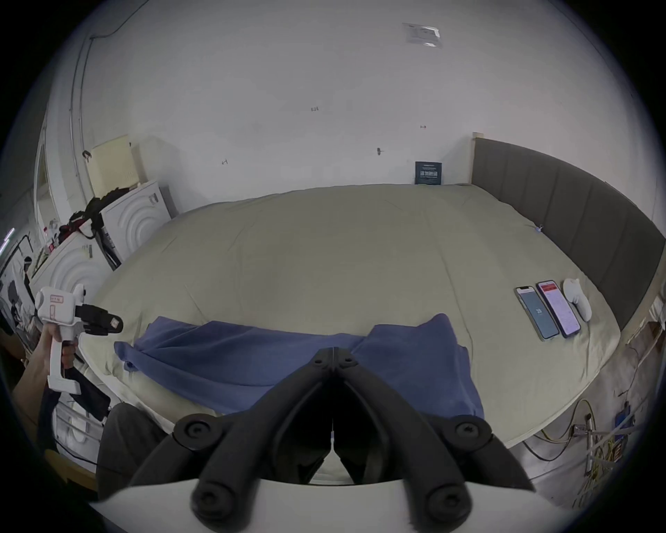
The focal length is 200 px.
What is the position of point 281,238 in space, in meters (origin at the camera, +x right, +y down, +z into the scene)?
(-0.158, -0.088, 0.591)

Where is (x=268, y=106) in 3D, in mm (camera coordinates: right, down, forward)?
(-371, -925, 847)

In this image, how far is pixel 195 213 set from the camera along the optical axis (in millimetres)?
1025

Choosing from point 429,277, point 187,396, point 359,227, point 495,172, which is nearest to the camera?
point 187,396

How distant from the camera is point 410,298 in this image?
355 millimetres

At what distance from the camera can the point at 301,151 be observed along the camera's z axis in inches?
39.95

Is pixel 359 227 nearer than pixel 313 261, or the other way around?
pixel 313 261

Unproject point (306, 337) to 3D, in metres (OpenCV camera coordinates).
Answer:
(-0.044, 0.116, 0.308)

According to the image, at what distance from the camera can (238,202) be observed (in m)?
1.042

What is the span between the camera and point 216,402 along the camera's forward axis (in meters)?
0.201

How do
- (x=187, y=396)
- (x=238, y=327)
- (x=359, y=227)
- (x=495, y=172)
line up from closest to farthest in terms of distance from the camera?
(x=187, y=396)
(x=238, y=327)
(x=359, y=227)
(x=495, y=172)

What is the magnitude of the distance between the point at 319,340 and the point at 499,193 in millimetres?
1012

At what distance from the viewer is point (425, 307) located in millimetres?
333

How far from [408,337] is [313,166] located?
1.086 m

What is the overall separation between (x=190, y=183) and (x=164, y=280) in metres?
1.066

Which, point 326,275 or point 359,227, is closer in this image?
point 326,275

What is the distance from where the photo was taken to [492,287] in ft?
1.109

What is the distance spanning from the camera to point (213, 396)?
20.8cm

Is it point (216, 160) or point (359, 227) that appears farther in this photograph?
point (216, 160)

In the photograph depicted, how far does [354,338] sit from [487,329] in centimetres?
24.4

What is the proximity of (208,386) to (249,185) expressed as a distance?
4.043 ft

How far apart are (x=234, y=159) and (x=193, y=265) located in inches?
34.51

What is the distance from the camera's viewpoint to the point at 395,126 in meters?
0.888
